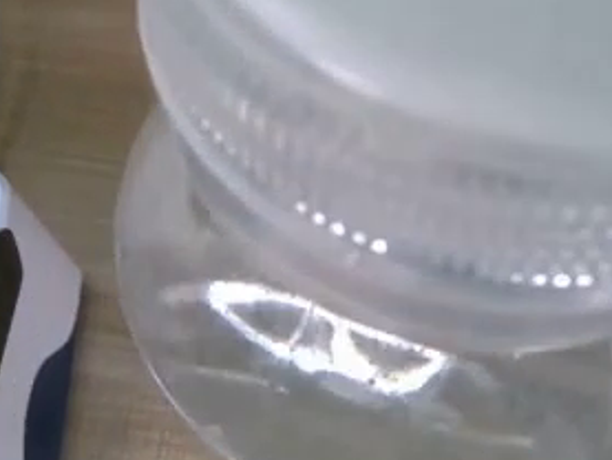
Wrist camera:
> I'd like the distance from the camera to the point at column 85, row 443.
22.9 centimeters
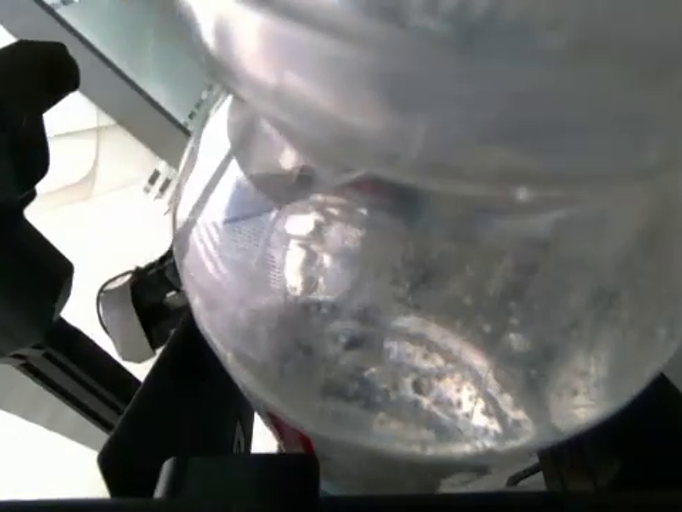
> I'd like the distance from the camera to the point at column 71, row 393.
30.3 centimeters
